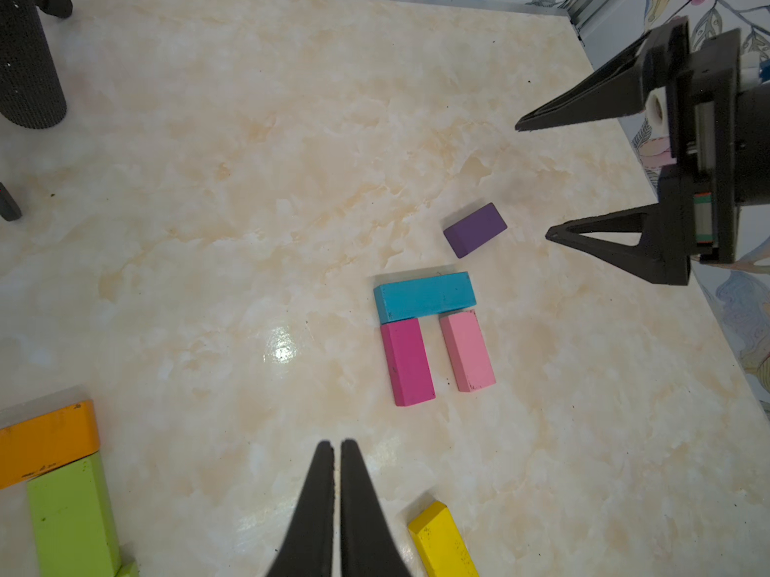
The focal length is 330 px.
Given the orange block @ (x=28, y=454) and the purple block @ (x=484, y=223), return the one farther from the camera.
the purple block
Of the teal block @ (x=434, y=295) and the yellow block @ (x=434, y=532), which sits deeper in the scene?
the teal block
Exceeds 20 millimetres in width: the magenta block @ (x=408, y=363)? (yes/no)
yes
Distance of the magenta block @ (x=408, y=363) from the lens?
260 millimetres
